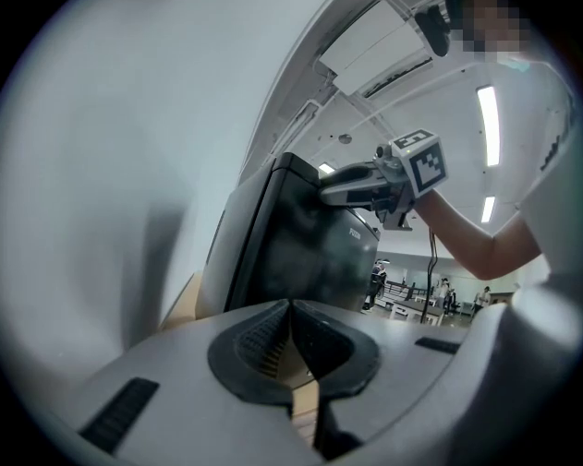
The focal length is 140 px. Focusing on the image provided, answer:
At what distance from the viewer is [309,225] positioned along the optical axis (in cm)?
22.1

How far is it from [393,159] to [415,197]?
2.58 inches

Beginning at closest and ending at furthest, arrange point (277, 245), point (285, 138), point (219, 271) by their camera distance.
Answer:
point (277, 245)
point (219, 271)
point (285, 138)

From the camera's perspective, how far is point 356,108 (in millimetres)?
1675

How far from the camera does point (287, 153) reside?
0.646 ft

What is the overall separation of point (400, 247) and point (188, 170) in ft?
20.69

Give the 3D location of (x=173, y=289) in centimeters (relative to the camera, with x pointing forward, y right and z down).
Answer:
(42.1, -45.5, 21.9)

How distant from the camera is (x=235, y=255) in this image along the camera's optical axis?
0.21 meters

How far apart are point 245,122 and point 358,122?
2.50 m

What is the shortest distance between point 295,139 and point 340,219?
235.3 cm

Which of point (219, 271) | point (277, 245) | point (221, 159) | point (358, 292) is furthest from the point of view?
point (221, 159)

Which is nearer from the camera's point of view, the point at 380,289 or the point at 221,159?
the point at 221,159

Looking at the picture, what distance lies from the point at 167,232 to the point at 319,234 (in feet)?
1.19

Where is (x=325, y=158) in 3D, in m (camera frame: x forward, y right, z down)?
(3.451, 0.926, -2.025)

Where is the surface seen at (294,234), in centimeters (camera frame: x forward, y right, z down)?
(20.5, 0.4, 0.3)

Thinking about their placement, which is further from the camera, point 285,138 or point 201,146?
point 285,138

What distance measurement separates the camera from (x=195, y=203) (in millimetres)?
457

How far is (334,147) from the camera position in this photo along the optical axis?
2956 millimetres

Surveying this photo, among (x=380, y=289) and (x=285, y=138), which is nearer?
(x=285, y=138)

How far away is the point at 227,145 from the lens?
59.2cm

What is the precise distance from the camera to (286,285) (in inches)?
8.06

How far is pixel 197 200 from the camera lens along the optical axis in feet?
1.53

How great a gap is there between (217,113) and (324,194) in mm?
382
